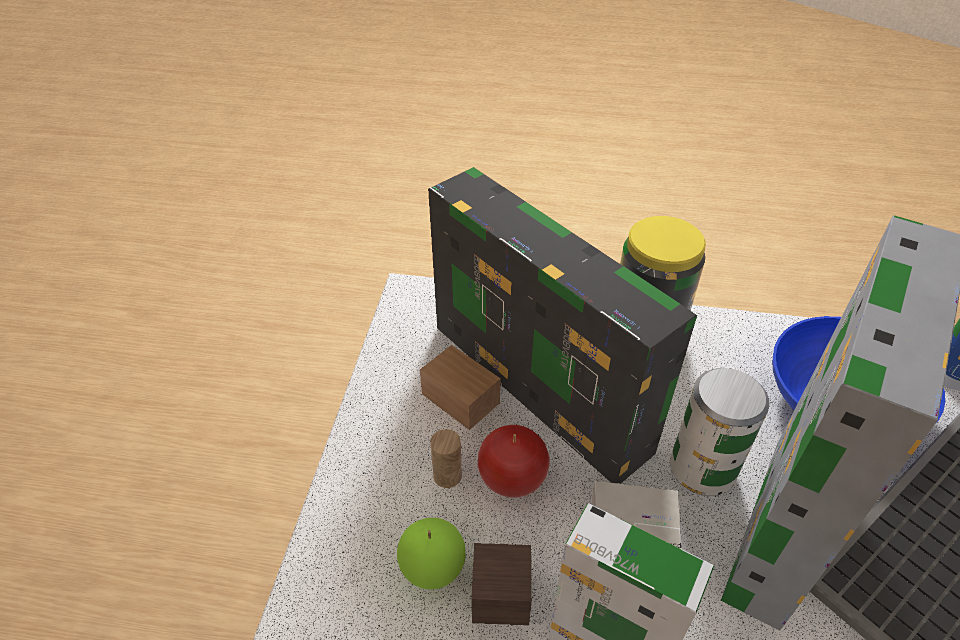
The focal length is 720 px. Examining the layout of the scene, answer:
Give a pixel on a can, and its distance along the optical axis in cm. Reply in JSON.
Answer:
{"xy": [718, 430], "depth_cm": 62.8}

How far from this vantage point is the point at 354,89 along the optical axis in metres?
2.75

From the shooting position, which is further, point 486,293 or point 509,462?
point 486,293

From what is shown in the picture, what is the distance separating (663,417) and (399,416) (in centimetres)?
27.6

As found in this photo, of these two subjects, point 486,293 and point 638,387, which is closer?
point 638,387

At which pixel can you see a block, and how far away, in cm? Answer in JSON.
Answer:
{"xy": [501, 584], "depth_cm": 59.0}

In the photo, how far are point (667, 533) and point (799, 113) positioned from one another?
7.868 feet

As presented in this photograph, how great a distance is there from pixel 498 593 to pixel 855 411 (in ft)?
1.02

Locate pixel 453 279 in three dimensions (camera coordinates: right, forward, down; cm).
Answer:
(-2.8, 76.9, -4.3)

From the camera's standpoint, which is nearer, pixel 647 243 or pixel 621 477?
pixel 621 477

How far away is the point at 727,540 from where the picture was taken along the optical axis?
66.9 cm

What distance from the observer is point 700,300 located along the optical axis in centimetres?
192.2

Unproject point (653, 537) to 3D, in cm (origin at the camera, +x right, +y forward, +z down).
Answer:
(11.8, 48.7, 14.8)

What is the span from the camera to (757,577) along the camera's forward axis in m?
0.58

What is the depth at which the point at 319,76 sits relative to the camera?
2821 millimetres

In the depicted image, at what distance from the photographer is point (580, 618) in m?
0.54

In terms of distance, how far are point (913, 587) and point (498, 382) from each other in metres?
0.42

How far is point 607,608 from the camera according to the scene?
51.0 centimetres

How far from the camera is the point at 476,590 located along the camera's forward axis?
58.6cm
